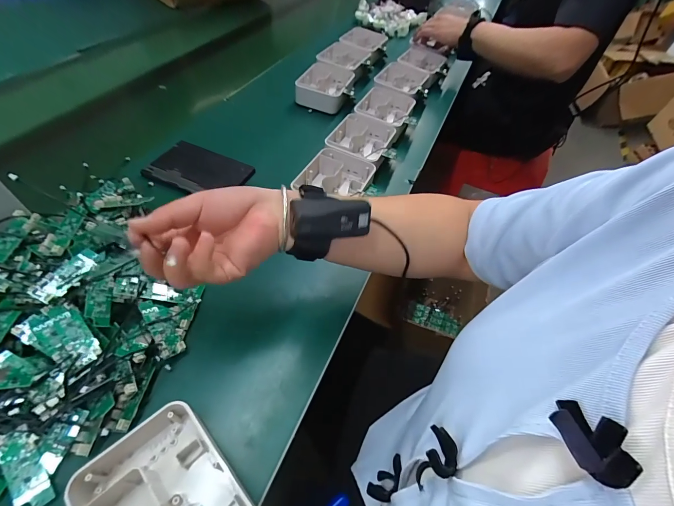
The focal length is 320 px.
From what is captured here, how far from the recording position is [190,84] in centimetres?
101.4

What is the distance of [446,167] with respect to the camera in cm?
110.3

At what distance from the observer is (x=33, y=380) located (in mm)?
292

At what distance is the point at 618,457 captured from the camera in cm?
15.0

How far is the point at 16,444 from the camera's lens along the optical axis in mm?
274

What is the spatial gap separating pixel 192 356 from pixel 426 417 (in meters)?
0.256

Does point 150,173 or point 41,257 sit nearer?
point 41,257

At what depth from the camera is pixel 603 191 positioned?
23.8 centimetres

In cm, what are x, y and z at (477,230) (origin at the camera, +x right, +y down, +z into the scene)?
(14.6, -2.3, 33.2)

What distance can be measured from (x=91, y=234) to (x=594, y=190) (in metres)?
0.507

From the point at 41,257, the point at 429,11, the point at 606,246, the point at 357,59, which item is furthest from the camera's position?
the point at 429,11

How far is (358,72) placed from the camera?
720mm

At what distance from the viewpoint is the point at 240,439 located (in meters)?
0.314

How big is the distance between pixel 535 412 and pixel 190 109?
0.764 m

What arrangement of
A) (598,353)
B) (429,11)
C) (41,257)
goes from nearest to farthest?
(598,353) → (41,257) → (429,11)

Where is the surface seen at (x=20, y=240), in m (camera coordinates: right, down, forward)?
(-0.348, -0.014, 0.349)

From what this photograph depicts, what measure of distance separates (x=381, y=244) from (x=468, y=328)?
0.384ft

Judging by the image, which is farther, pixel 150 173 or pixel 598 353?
pixel 150 173

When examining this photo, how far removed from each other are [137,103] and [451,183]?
948 mm

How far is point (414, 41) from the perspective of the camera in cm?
82.3

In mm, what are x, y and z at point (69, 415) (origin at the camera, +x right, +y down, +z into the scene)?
(-244, 148, 289)

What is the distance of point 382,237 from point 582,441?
191mm
